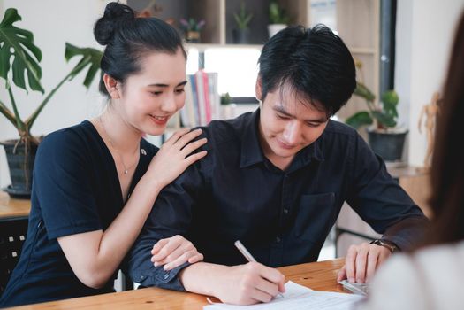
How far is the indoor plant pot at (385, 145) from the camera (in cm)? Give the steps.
Edges: (367, 132), (408, 132)
Physical size ≈ 23.8 cm
Apparent size = 408 - 367 = 41 px
Focal length ≈ 570 px
Distance = focal length × physical size / apparent size = 570 × 23.8 / 41 = 330.9 cm
